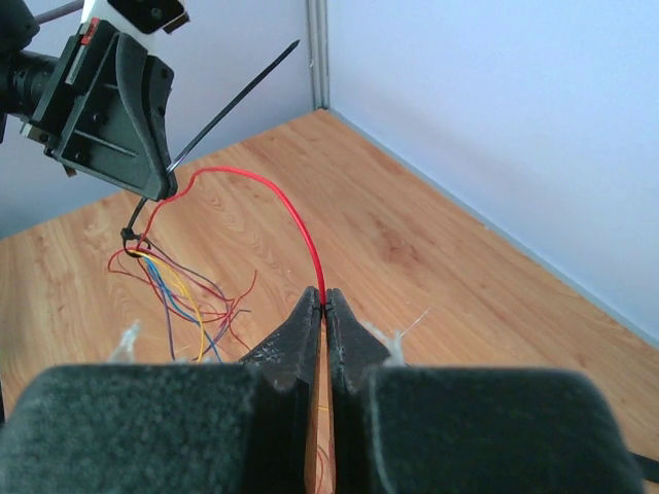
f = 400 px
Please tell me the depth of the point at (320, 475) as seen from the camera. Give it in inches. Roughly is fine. 17 inches.
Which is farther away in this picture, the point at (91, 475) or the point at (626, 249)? The point at (626, 249).
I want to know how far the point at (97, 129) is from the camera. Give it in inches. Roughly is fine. 11 inches.
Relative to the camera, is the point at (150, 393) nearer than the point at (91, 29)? Yes.
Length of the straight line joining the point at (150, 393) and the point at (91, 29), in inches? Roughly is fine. 12 inches.
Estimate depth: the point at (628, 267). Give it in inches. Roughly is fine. 20 inches.
